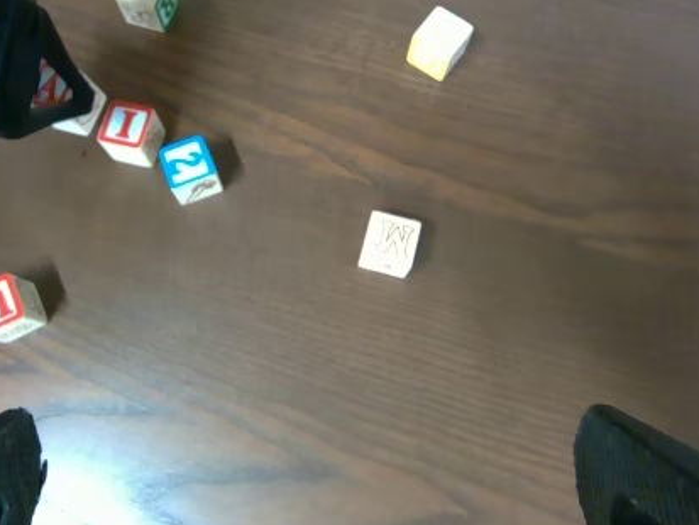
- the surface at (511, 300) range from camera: 14.0 inches.
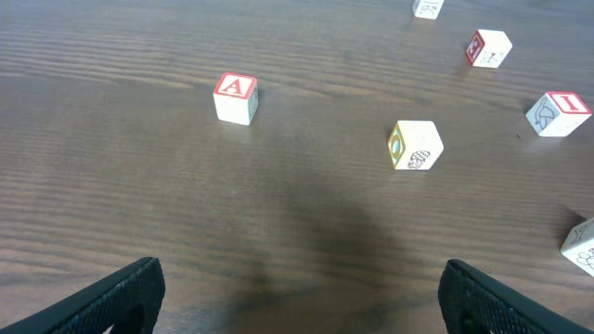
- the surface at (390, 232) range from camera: 8.7 inches.
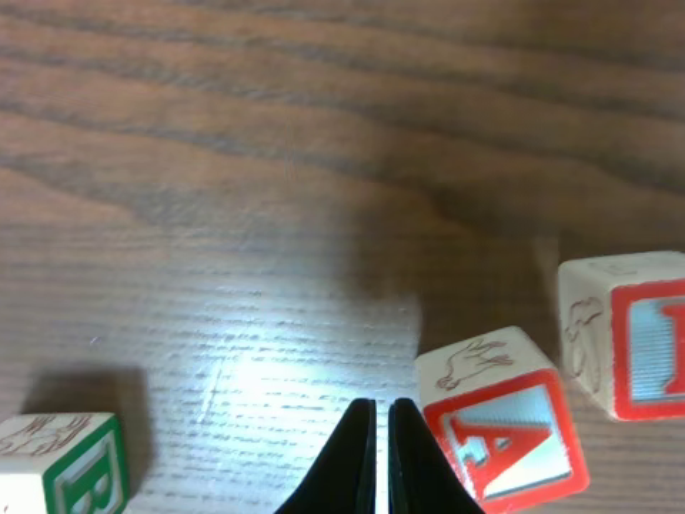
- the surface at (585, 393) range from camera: 4.8 inches.
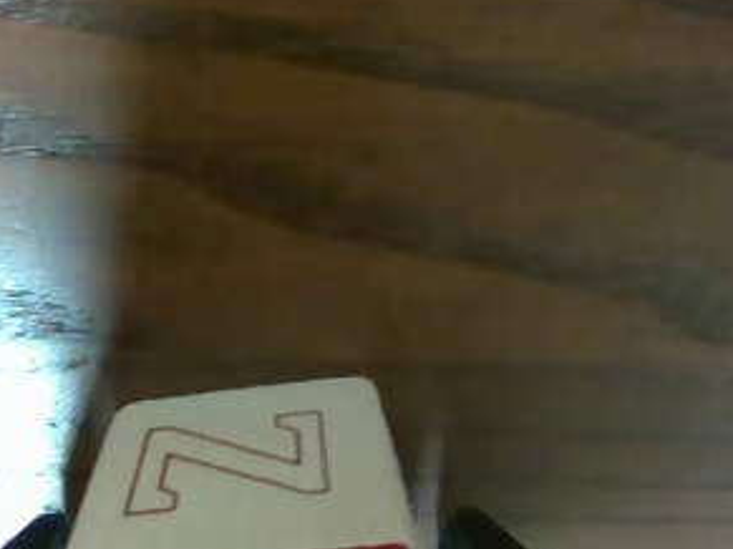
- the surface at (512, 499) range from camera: 4.0 inches.
